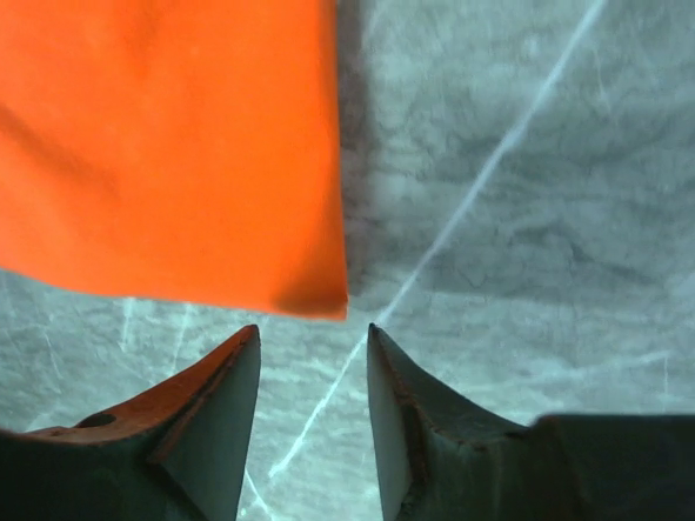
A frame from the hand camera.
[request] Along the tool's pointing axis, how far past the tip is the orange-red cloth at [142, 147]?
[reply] 3.9 cm.
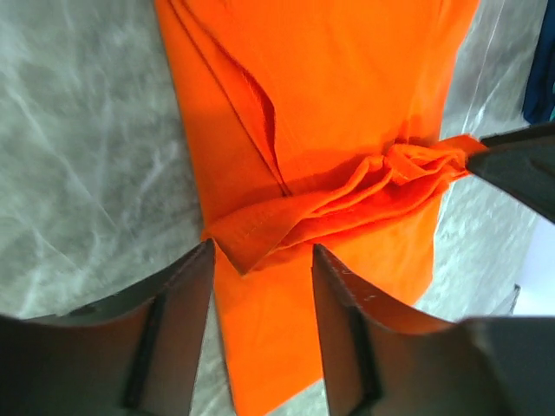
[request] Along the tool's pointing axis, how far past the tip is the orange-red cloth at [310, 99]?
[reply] 8.0 cm.
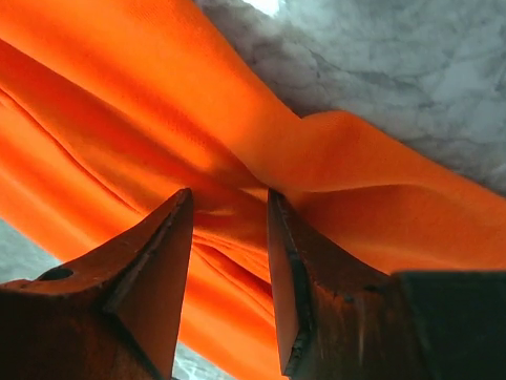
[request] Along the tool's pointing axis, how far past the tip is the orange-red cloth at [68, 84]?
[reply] 3.7 cm.
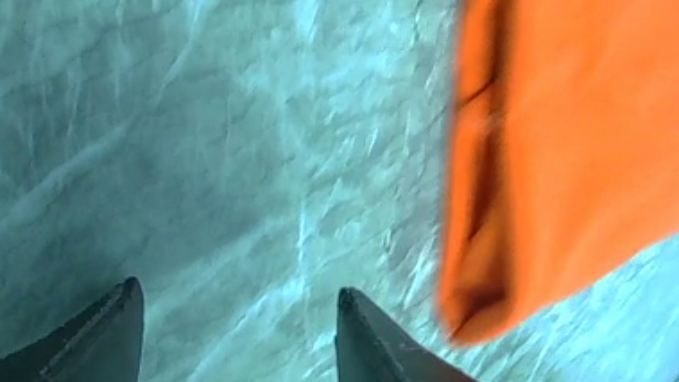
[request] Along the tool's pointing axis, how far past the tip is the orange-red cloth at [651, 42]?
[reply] 9.3 cm.
